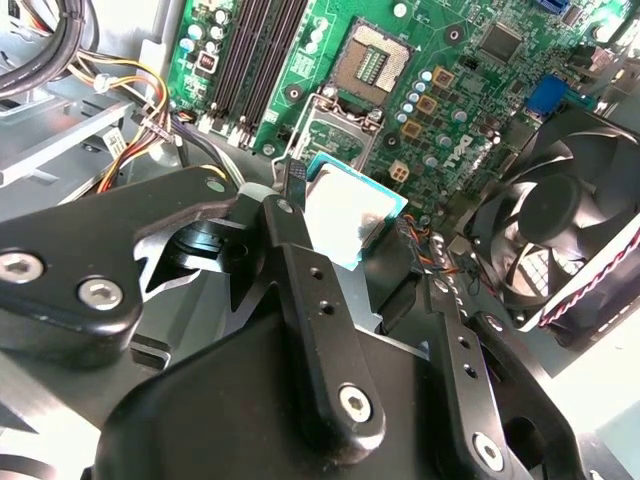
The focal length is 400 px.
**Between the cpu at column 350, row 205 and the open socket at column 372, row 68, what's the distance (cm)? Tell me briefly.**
Roughly 14.5 centimetres.

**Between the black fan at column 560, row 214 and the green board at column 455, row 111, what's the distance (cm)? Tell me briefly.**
Roughly 10.8 centimetres.

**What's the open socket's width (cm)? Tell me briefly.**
Approximately 4.0 centimetres.

